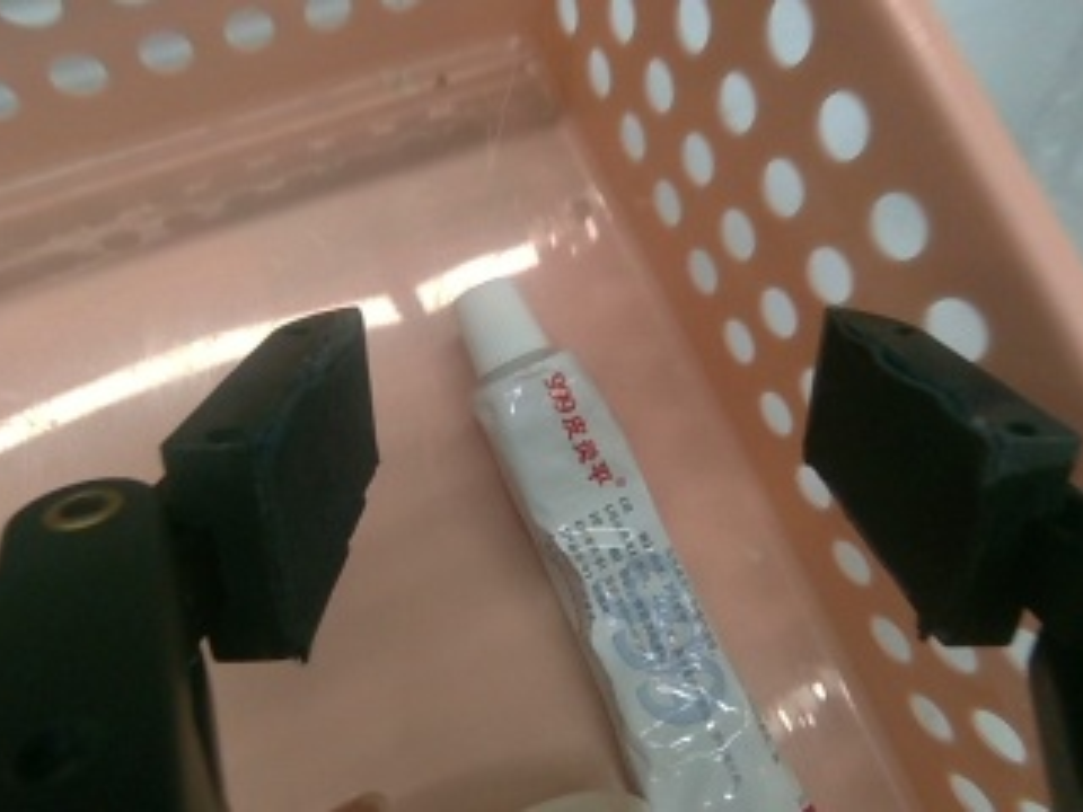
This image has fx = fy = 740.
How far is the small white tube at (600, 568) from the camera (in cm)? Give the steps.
Actual span ≈ 2.2 cm
Edges: (558, 590), (664, 537)
Span in the image = √((664 − 558)² + (590 − 537)²) = 119 px
Distance from the camera = focal length × actual span ÷ span in the image = 740 × 2.2 ÷ 119 = 13.7 cm
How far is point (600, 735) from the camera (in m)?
0.140
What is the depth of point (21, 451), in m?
0.133
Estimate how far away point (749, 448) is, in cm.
14.9
